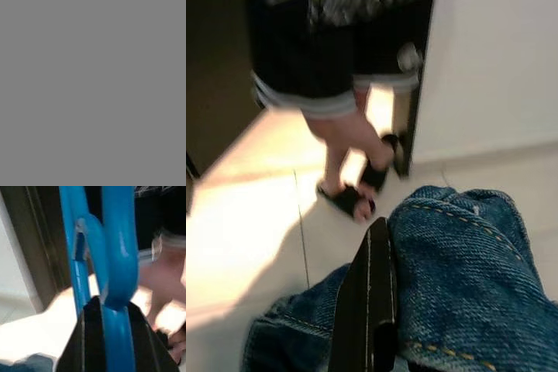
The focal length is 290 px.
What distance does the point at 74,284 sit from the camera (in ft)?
0.526

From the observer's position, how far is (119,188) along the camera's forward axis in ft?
0.215

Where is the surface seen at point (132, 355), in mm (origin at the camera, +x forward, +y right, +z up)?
(71, 9, -18)

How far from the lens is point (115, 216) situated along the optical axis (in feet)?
0.216

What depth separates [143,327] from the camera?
0.084 m

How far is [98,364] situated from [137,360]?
0.010 metres

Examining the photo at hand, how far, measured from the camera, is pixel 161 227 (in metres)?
0.753

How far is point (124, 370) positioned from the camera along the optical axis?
0.070m

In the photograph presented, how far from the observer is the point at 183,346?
3.473ft

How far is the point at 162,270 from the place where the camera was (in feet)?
2.804

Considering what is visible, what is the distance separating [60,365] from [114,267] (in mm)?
31

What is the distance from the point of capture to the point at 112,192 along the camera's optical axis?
6.6 cm

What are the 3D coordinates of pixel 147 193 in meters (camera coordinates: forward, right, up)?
(0.681, 0.128, 0.202)

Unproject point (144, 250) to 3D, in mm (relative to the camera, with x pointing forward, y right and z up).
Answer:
(763, 133, 75)
